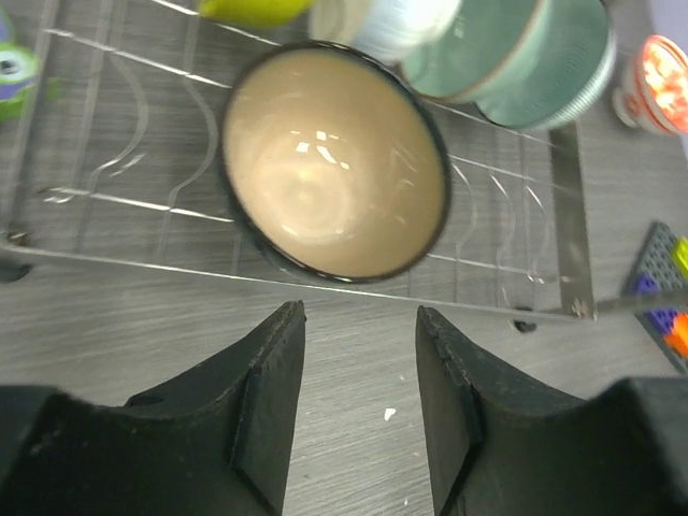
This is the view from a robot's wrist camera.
(1) Is the spot at (592, 374) less than 900 millimetres away from where the picture was taken?
Solution: Yes.
(2) How far does the camera sit from the spot at (388, 364)? Report lengths in mm. A rough figure will do. Write numbers in words.
Solution: Three hundred forty-one millimetres.
(3) Are the camera and the spot at (454, 295) less than 820 millimetres apart?
Solution: Yes.
(4) Estimate how far the spot at (163, 233) lies from the spot at (592, 374) in the physical scene. Report lengths in mm. A rough figure will do. Write numbers in words.
Solution: Four hundred one millimetres.
(5) So which is further, the spot at (665, 263) or the spot at (163, 233)?
Solution: The spot at (665, 263).
(6) Find how much deeper the spot at (526, 162) is than the spot at (443, 85) in this image. Report lengths in mm. A rough figure will do. Write numbers in words.
Solution: One hundred eight millimetres.
